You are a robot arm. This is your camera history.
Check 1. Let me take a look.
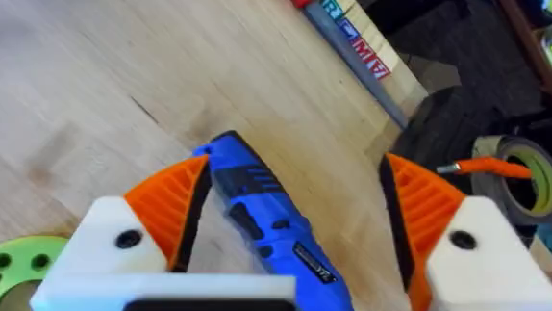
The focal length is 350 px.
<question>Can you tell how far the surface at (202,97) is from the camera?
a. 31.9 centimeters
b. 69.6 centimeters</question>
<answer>a</answer>
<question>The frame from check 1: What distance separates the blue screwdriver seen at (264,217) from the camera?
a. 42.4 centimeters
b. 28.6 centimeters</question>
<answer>b</answer>
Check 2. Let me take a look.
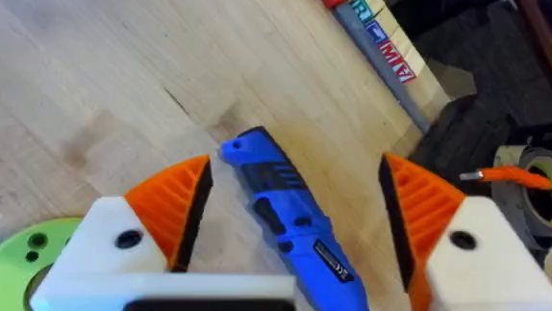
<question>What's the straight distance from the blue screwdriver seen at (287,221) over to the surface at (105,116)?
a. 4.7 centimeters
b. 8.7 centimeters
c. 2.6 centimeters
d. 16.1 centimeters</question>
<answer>d</answer>
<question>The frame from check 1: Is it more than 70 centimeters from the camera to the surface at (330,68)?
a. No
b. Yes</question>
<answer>a</answer>
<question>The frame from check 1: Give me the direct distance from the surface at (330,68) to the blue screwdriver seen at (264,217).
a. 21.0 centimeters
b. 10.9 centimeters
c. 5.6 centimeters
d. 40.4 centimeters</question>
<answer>a</answer>
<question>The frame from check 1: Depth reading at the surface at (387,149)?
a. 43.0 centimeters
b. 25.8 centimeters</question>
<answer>a</answer>
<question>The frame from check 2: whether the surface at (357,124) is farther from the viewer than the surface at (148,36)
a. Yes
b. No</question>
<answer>a</answer>
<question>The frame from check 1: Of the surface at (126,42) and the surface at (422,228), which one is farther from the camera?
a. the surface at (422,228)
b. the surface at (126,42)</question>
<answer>b</answer>
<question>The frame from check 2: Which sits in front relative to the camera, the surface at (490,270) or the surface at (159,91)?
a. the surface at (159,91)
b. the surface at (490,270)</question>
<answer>b</answer>
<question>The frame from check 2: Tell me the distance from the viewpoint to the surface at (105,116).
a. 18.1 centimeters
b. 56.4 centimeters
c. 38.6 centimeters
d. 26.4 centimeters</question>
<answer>d</answer>
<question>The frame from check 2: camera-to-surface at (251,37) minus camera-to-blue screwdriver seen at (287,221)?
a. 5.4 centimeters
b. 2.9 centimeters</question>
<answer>a</answer>
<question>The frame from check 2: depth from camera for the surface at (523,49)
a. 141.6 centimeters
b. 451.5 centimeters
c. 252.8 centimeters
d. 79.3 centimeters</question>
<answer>c</answer>
